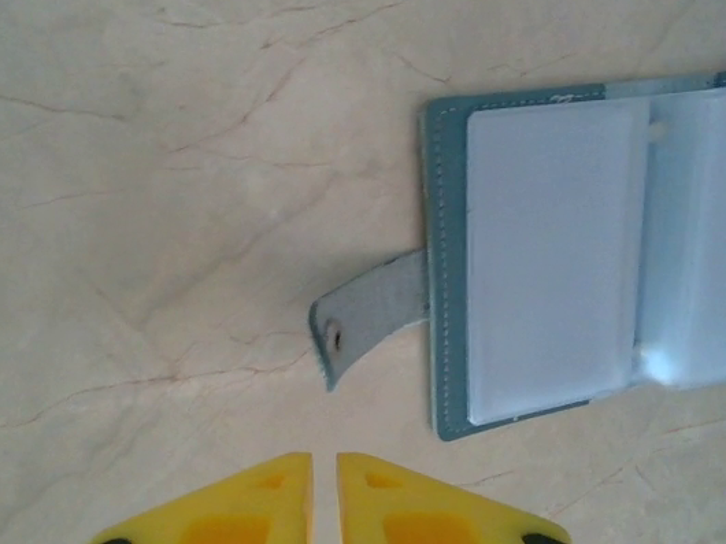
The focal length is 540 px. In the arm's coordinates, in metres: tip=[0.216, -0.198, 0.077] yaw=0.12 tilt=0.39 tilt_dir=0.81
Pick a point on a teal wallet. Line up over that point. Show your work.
Teal wallet: at (592, 265)
Where the gripper would land: (256, 359)
Gap right in the image ≈ 0.101 m
Gap up in the image ≈ 0.023 m
Image right, in the arm's axes = (cos(yaw), sin(yaw)) = (cos(0.12), sin(0.12)) = (0.993, 0.120)
Image up, in the arm's axes = (-sin(yaw), cos(yaw)) = (-0.120, 0.993)
Move = gap right × image right + gap up × image up = 0.101 × (0.993, 0.120) + 0.023 × (-0.120, 0.993) = (0.098, 0.035) m
Goal = tip + move = (0.216, -0.198) + (0.098, 0.035) = (0.314, -0.163) m
Distance to move = √(0.098² + 0.035²) = 0.104 m
Lined up already (within 0.02 m)? 0.104 ≥ 0.02, so no
